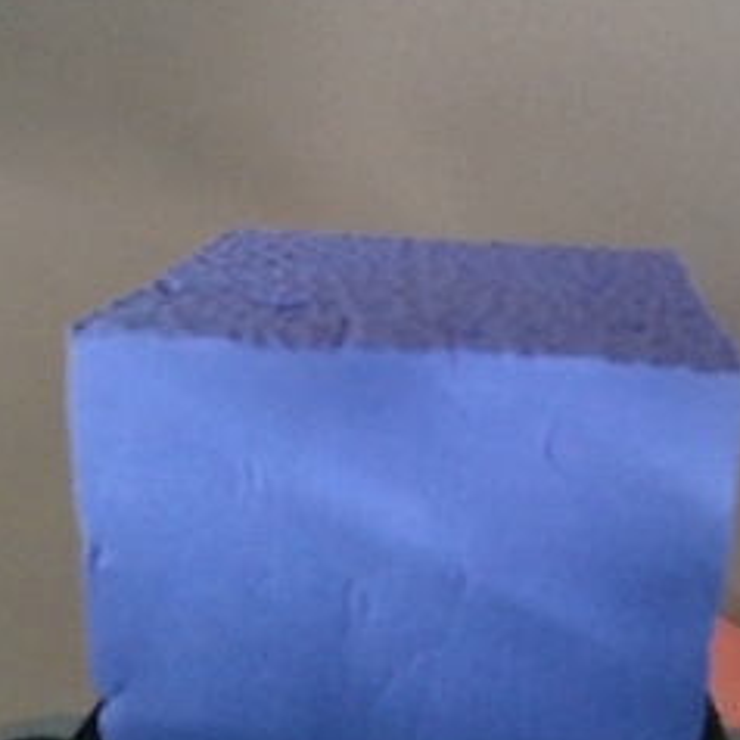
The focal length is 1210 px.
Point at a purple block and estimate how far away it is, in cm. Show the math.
Location: (411, 486)
Edge pixels: (89, 584), (714, 609)
Span in the image = √((714 − 89)² + (609 − 584)²) = 625 px
True span ≈ 5.6 cm
Distance = focal length × true span ÷ span in the image = 1210 × 5.6 ÷ 625 = 10.8 cm
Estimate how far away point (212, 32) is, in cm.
30.5
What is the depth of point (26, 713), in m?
0.397
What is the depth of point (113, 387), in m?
0.104
